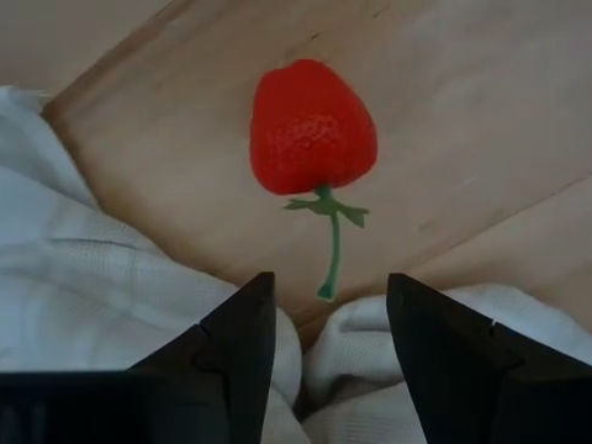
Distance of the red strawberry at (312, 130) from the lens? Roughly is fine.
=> Approximately 11 cm.
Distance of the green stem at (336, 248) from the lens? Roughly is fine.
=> Approximately 17 cm.
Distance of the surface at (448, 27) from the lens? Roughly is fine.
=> Approximately 13 cm.
